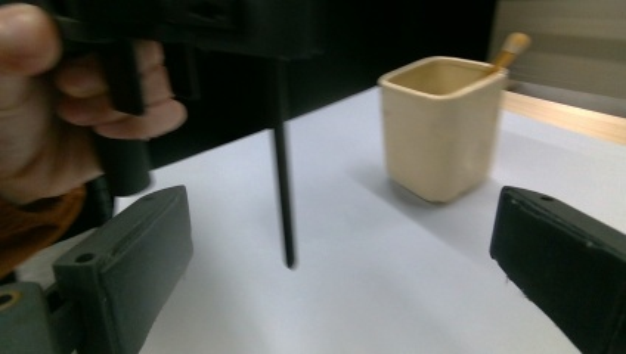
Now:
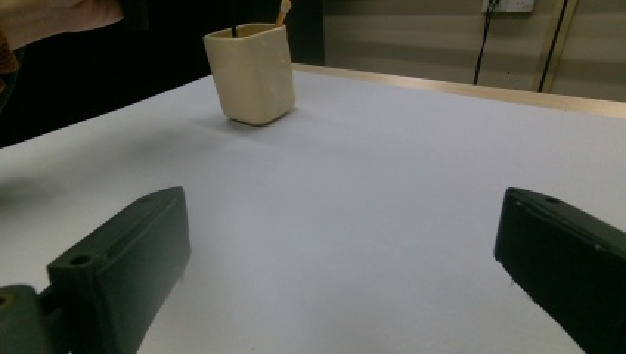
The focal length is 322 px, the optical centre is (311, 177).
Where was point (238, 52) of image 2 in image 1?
[431, 114]
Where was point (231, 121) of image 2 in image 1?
[394, 184]
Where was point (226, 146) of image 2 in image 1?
[389, 233]
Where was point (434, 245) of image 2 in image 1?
out of view
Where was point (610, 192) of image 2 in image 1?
out of view
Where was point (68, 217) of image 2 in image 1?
[204, 305]
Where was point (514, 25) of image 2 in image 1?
out of view
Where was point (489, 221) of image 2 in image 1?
out of view
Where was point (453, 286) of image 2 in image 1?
out of view
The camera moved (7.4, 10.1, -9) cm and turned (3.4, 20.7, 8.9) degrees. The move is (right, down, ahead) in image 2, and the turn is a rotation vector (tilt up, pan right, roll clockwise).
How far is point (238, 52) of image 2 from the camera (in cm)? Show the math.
Match in image 1: (431, 114)
Lens distortion: small
Without the rotation = (431, 114) rotated by (-3.4, -20.7, -8.9) degrees = (301, 129)
Shift in y = 129 - 52 = 77 px
Pixels from centre = 129 - 177 = -48 px
Depth = (focal length * move down - pixels from centre * move ahead) / shift = (322 * 10.1 - (-48) * (-9)) / 77 = (3252.2 - 432) / 77 = 2820.2 / 77 = 36.6 cm
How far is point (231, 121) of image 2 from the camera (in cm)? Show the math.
Match in image 1: (394, 184)
Lens distortion: small
Without the rotation = (394, 184) rotated by (-3.4, -20.7, -8.9) degrees = (278, 199)
Shift in y = 199 - 121 = 78 px
Pixels from centre = 199 - 177 = 22 px
Depth = (focal length * move down - pixels from centre * move ahead) / shift = (322 * 10.1 - 22 * (-9)) / 78 = (3252.2 - (-198)) / 78 = 3450.2 / 78 = 44.2 cm
